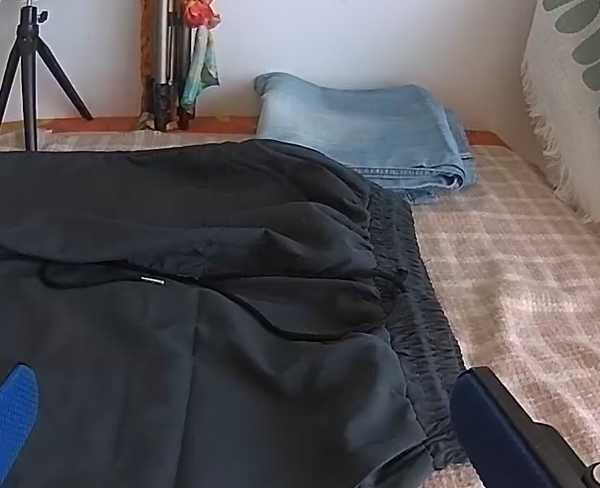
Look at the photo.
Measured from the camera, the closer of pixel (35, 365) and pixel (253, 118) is pixel (35, 365).
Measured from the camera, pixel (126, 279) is 374 millimeters away.
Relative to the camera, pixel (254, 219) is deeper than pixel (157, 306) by 83 millimeters.
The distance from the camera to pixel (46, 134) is 627 millimeters.
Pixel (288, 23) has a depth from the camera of 693 millimeters.
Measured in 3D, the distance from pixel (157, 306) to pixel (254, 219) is 124 millimeters.
